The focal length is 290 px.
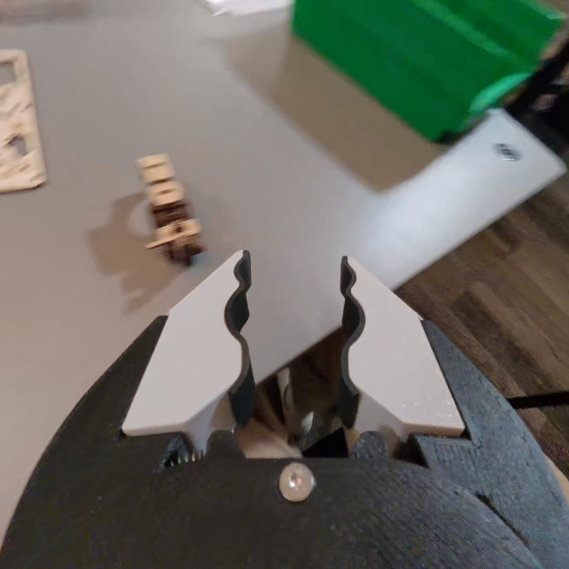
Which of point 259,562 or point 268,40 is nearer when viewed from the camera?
point 259,562

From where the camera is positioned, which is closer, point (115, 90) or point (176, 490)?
point (176, 490)

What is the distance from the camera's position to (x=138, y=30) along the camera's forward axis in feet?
1.119

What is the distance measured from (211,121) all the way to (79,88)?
121mm

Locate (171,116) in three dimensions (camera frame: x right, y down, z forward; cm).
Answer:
(-10.8, -16.4, 28.9)

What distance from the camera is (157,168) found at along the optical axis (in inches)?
8.10

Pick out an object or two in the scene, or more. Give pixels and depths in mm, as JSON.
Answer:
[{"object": "green bin", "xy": [415, 33], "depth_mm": 292}]

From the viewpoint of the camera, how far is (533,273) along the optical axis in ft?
4.223

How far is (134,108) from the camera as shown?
11.25 inches

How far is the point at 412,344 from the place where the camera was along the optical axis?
81 millimetres

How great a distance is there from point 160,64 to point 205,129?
4.16 inches

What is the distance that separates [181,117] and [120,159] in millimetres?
79

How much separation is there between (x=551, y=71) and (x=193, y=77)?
5.235 ft

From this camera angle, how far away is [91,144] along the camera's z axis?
0.258 m

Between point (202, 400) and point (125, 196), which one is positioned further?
point (125, 196)

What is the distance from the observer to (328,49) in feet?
1.237

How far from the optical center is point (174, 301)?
0.684ft

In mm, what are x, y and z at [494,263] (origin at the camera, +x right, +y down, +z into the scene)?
(973, -100, 1273)
